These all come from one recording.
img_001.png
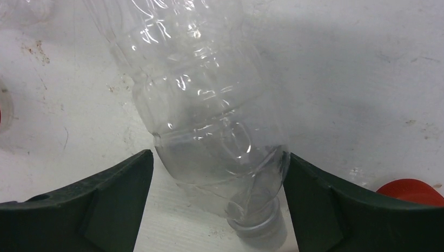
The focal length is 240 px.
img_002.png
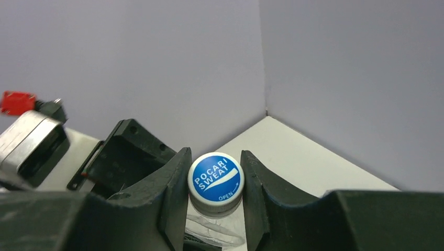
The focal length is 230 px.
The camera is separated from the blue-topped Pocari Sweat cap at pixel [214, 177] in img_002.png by 115 millimeters.
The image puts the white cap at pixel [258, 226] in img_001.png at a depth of 167 millimeters.
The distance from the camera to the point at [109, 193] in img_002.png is 196 millimeters.
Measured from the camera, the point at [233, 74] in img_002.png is 847 millimeters away.
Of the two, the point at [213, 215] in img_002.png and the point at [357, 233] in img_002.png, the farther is the point at [213, 215] in img_002.png.
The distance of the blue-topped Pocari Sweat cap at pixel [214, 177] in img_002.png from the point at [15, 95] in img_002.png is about 162 millimeters.
